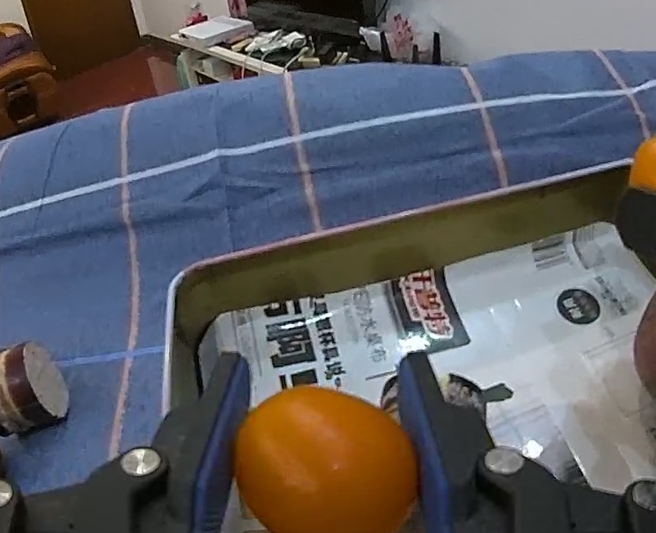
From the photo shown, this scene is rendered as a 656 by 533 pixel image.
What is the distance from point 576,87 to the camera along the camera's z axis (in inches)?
8.95

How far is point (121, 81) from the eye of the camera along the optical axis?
3242 mm

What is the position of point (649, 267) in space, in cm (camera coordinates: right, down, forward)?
(14.6, 0.2, 19.4)

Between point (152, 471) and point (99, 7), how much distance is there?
4.440m

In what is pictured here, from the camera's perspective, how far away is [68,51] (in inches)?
136.81

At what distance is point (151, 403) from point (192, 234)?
8.2 cm

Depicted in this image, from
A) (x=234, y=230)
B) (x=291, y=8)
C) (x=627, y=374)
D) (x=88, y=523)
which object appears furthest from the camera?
(x=291, y=8)

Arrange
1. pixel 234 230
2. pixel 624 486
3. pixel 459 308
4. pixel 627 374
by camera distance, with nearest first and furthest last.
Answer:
pixel 624 486, pixel 627 374, pixel 459 308, pixel 234 230

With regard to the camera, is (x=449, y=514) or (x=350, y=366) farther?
(x=350, y=366)

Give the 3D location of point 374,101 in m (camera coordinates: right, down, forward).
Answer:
(0.023, -0.079, 0.232)

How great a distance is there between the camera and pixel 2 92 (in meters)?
2.444

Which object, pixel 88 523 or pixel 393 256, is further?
pixel 393 256

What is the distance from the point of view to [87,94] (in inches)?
123.45

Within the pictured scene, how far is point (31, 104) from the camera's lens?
8.561 ft

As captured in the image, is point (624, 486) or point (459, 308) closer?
point (624, 486)

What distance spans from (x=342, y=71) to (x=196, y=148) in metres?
0.085

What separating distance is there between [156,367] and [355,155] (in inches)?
5.09

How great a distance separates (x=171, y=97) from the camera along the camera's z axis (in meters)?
0.250

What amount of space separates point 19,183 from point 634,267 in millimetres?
317

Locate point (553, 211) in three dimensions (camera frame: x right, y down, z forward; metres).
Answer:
(0.094, -0.022, 0.194)

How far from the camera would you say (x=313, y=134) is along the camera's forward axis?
23.1 cm

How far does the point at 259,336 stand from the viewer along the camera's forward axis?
0.622 feet

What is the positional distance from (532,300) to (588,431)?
62mm
